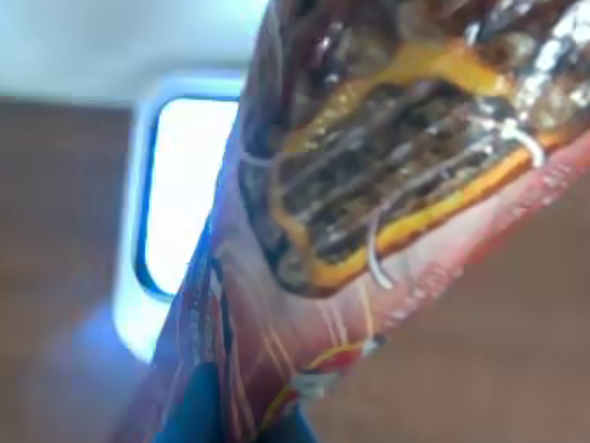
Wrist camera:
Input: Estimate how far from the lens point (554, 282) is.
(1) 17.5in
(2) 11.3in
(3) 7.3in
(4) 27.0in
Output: 2
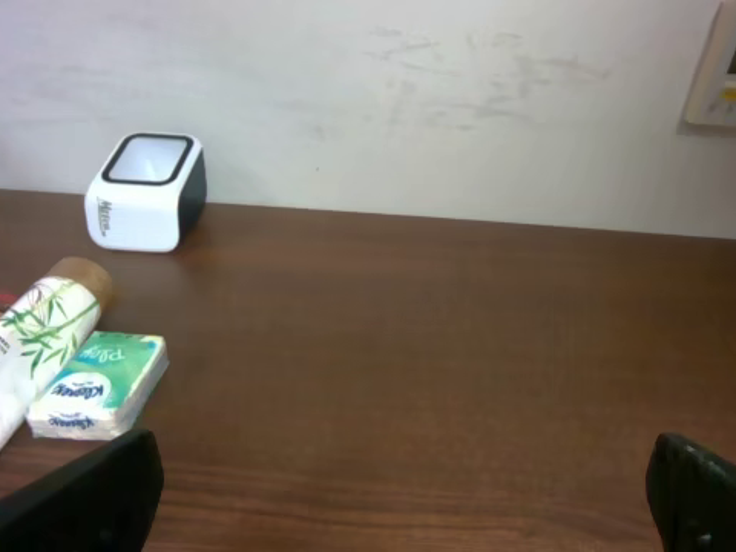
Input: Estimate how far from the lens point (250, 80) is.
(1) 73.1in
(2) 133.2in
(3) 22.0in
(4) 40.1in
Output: 3
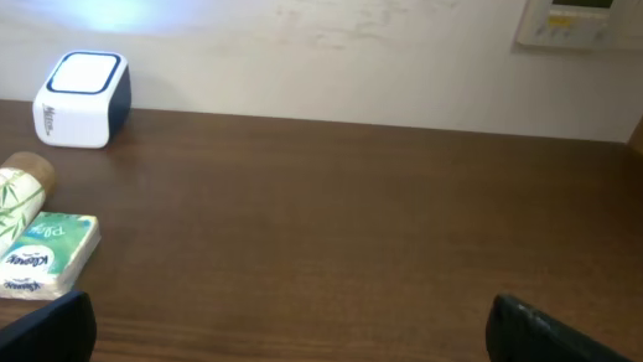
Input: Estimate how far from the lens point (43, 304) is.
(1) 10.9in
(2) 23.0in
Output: 1
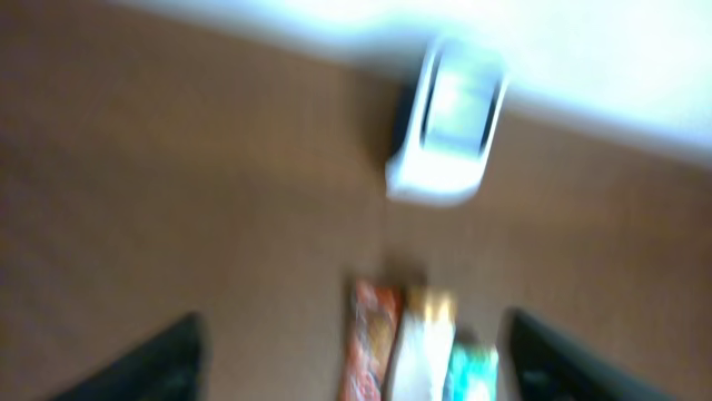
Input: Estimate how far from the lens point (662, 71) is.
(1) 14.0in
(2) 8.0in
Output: 1
